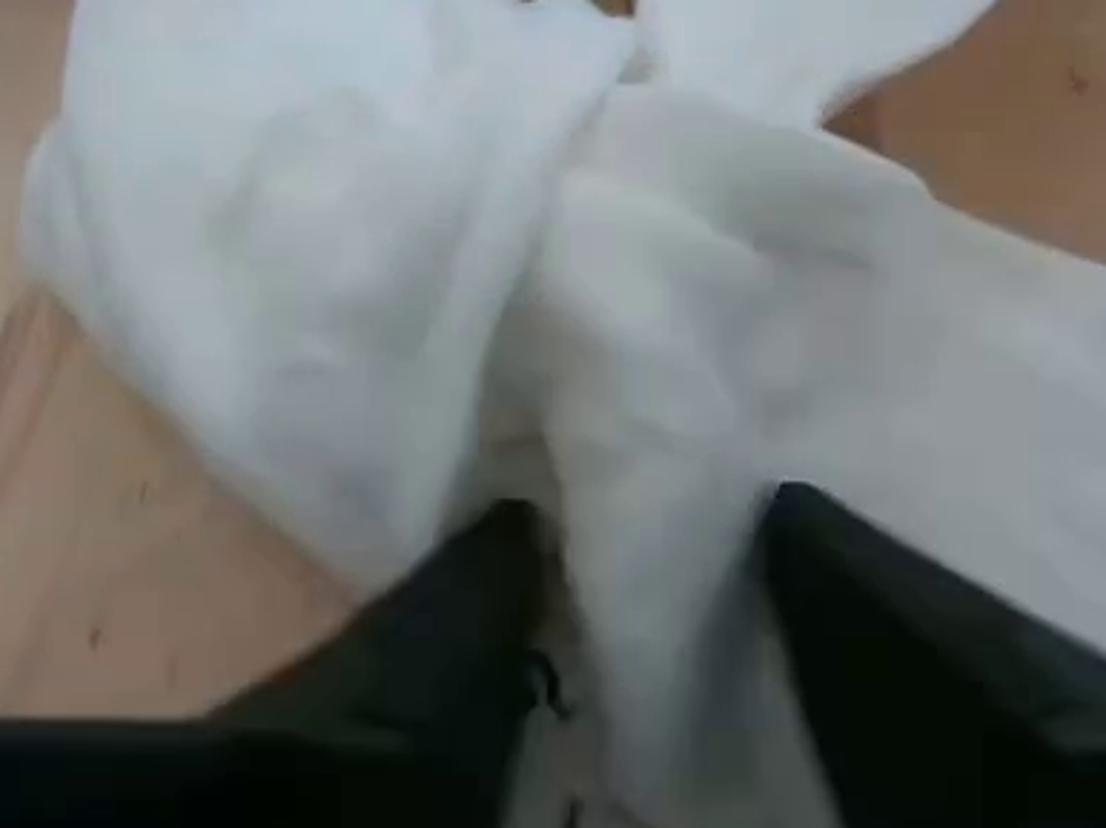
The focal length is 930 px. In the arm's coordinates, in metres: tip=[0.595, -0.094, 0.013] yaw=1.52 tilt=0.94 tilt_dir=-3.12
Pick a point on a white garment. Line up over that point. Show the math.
White garment: at (465, 233)
Spot straight below the gripper: (663, 543)
Offset right in the image ≈ -0.019 m
Offset up in the image ≈ 0.022 m
Image right, in the arm's axes = (cos(yaw), sin(yaw)) = (cos(1.52), sin(1.52)) = (0.051, 0.999)
Image up, in the arm's axes = (-sin(yaw), cos(yaw)) = (-0.999, 0.051)
Move = offset right * image right + offset up * image up = -0.019 * (0.051, 0.999) + 0.022 * (-0.999, 0.051) = (-0.023, -0.018) m
New position = tip + move = (0.595, -0.094) + (-0.023, -0.018) = (0.572, -0.112) m
Distance to move = sqrt((-0.023)^2 + (-0.018)^2) = 0.029 m
Lined up already (within 0.02 m)? 0.029 >= 0.02, so no
